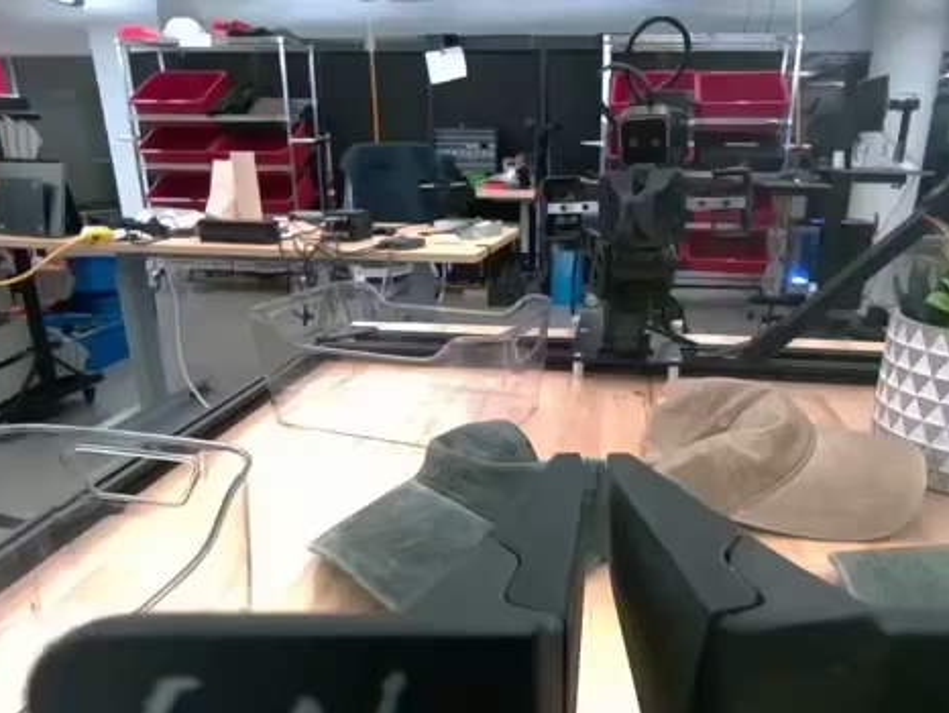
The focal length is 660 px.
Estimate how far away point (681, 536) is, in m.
0.074
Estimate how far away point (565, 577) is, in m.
0.066
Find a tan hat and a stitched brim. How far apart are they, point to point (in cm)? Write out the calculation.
Tan hat: pixel (805, 479), depth ≈ 45.5 cm
Stitched brim: pixel (935, 577), depth ≈ 36.2 cm
Difference across the image ≈ 5.3 cm
Depth difference = 45.5 − 36.2 = 9.3 cm
Straight-line distance = √(difference across the image² + depth difference²) = √(5.3² + 9.3²) = 10.7 cm
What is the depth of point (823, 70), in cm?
409.3
